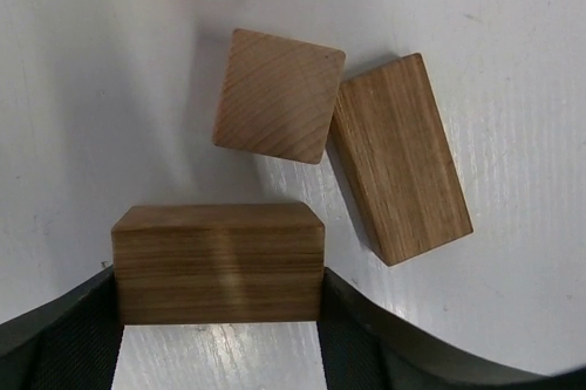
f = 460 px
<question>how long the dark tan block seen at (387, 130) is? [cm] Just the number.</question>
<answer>5.8</answer>
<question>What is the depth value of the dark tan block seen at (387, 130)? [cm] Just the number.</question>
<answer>13.5</answer>
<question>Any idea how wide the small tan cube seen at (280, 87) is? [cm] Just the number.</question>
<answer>2.9</answer>
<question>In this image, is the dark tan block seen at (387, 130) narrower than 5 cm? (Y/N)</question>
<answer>Y.</answer>
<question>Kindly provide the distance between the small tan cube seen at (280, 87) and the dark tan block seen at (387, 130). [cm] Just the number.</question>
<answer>3.8</answer>
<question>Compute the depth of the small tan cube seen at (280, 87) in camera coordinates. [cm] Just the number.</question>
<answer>11.7</answer>
